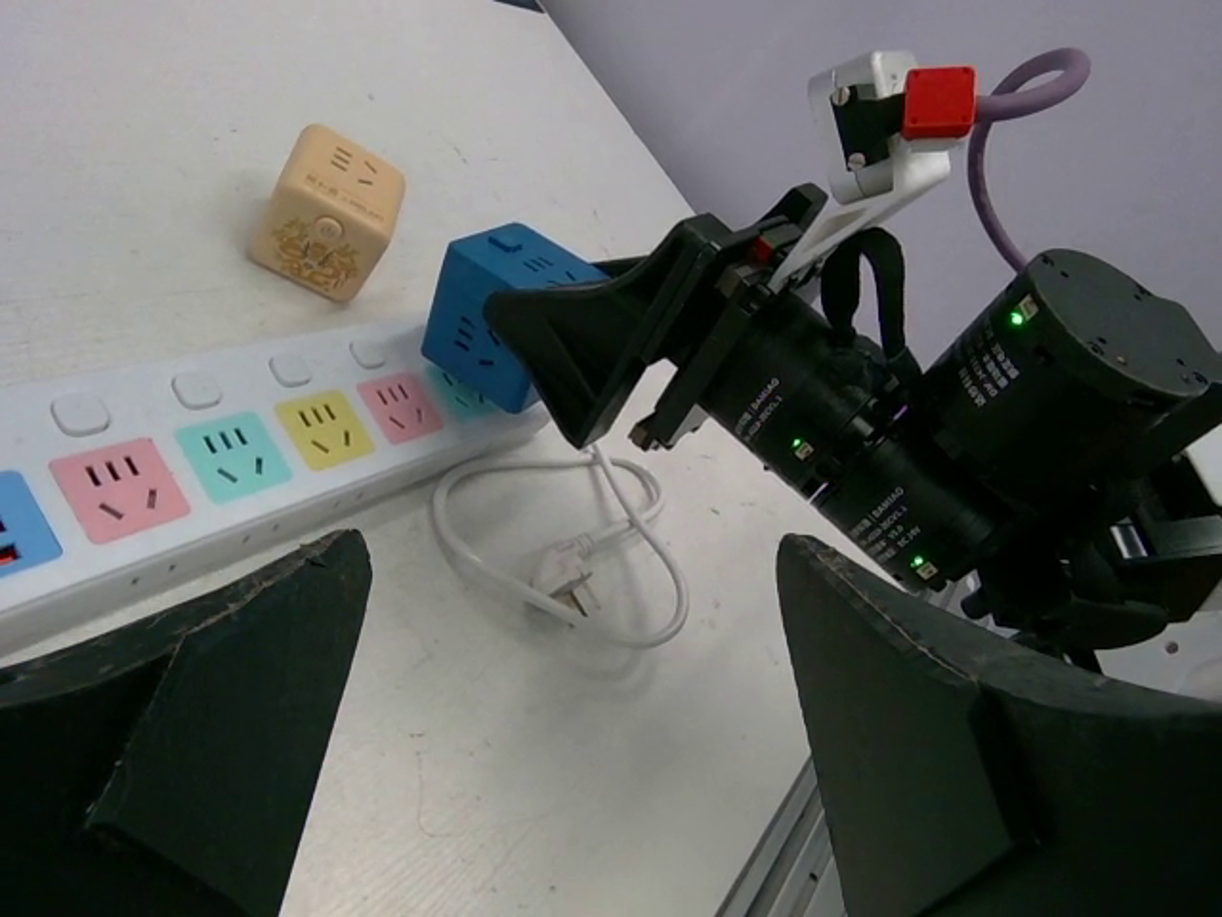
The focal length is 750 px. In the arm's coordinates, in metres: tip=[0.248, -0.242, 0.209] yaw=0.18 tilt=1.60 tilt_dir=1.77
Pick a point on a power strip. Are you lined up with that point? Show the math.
Power strip: at (146, 476)
Spot straight below the gripper: (257, 793)
Gap right in the picture ≈ -0.077 m
Gap up in the picture ≈ 0.085 m
Picture right, in the arm's axes = (cos(yaw), sin(yaw)) = (cos(0.18), sin(0.18)) = (0.984, 0.179)
Picture up, in the arm's axes = (-sin(yaw), cos(yaw)) = (-0.179, 0.984)
Move = gap right · picture right + gap up · picture up = -0.077 · (0.984, 0.179) + 0.085 · (-0.179, 0.984) = (-0.091, 0.070) m
Target = tip + move = (0.248, -0.242) + (-0.091, 0.070) = (0.157, -0.172) m
Distance to move = √((-0.091)² + 0.070²) = 0.115 m
Lined up (within 0.02 m)? 0.115 ≥ 0.02, so no
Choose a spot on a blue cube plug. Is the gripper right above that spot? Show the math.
Blue cube plug: at (489, 262)
Spot straight below the gripper: (257, 793)
Gap right in the picture ≈ 0.005 m
Gap up in the picture ≈ 0.193 m
Picture right, in the arm's axes = (cos(yaw), sin(yaw)) = (cos(0.18), sin(0.18)) = (0.984, 0.179)
Picture up, in the arm's axes = (-sin(yaw), cos(yaw)) = (-0.179, 0.984)
Move = gap right · picture right + gap up · picture up = 0.005 · (0.984, 0.179) + 0.193 · (-0.179, 0.984) = (-0.030, 0.191) m
Target = tip + move = (0.248, -0.242) + (-0.030, 0.191) = (0.218, -0.051) m
Distance to move = √((-0.030)² + 0.191²) = 0.193 m
Lined up (within 0.02 m)? 0.193 ≥ 0.02, so no
